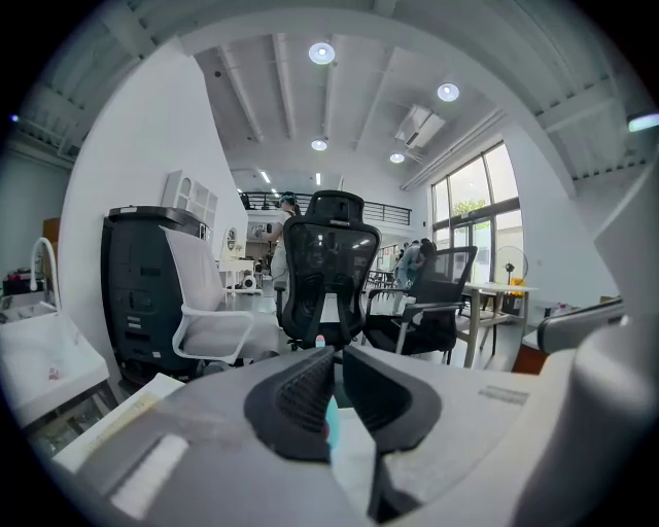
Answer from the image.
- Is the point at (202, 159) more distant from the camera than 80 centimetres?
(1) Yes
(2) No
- (1)
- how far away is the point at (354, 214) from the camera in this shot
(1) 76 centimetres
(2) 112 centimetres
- (1)
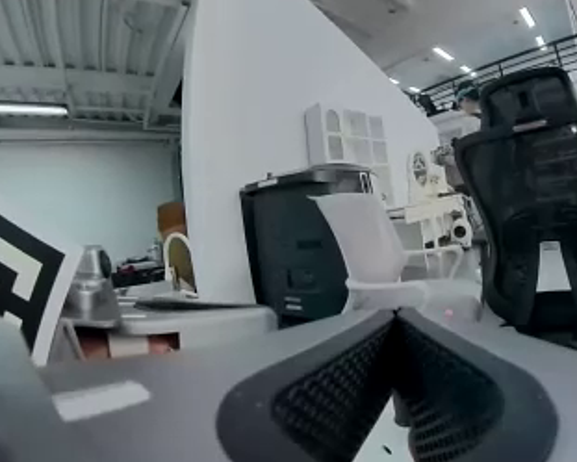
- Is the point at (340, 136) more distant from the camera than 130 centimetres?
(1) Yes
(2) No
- (1)
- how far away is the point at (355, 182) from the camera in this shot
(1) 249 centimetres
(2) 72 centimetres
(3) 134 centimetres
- (3)
